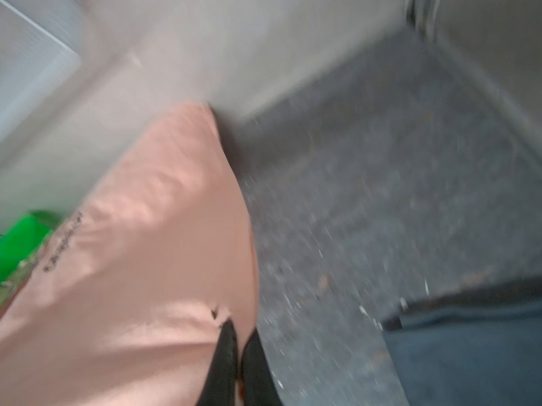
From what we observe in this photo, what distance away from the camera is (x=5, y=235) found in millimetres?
611

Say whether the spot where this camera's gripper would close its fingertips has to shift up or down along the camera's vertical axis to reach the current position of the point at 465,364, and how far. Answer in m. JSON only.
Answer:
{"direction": "down", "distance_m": 0.102}

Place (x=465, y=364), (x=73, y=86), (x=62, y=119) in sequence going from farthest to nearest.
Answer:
(x=62, y=119)
(x=73, y=86)
(x=465, y=364)

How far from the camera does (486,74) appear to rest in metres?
0.366

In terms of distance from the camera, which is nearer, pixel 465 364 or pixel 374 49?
pixel 465 364

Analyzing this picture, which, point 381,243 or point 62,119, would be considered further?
point 62,119

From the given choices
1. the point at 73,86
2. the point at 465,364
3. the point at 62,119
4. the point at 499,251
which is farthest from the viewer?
the point at 62,119

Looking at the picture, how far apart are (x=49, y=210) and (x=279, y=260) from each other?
67.9 cm

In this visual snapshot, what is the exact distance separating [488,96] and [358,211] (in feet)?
0.721

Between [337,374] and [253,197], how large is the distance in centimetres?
27.6

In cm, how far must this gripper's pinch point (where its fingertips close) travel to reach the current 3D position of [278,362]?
29.5

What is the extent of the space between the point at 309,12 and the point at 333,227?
0.333 m

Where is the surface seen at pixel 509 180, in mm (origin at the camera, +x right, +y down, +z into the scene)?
(281, -26, 312)

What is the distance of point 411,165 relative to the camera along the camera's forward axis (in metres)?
0.352

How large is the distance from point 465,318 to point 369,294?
0.301ft

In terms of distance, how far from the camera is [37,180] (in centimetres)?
47.7

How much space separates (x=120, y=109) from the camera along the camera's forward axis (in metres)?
0.408

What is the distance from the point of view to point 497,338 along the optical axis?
252 mm

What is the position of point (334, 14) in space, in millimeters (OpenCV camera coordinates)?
(105, -301, 406)

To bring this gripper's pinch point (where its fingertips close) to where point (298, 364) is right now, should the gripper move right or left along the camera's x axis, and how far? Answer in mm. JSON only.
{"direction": "right", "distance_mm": 50}

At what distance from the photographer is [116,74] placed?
0.355 meters

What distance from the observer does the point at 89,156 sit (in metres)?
0.472

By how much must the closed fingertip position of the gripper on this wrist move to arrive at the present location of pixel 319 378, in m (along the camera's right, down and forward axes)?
(0.076, 0.169, 0.221)

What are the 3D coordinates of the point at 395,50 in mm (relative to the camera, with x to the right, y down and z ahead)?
(206, -240, 414)

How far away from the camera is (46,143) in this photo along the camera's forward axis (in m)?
0.410

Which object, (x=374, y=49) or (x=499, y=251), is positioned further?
(x=374, y=49)

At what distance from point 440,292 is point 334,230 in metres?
0.137
